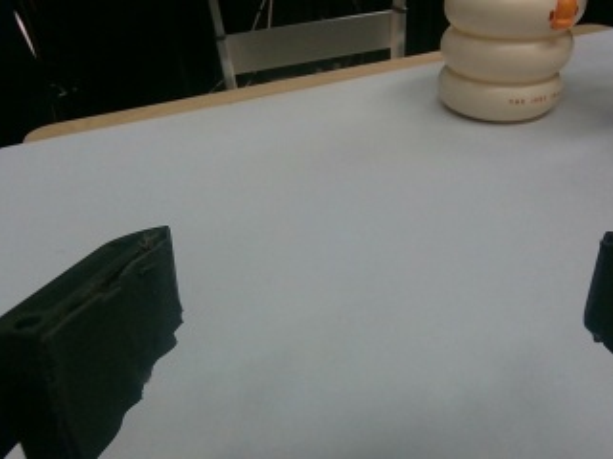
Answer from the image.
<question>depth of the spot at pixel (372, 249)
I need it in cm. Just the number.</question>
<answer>22.5</answer>
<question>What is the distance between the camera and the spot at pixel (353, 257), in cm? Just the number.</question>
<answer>22.2</answer>
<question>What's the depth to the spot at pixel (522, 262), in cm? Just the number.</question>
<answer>20.4</answer>
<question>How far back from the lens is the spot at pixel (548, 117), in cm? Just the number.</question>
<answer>33.0</answer>
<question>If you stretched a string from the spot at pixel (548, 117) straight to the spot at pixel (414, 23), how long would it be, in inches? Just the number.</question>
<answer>68.7</answer>
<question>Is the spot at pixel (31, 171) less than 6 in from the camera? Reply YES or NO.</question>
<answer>NO</answer>
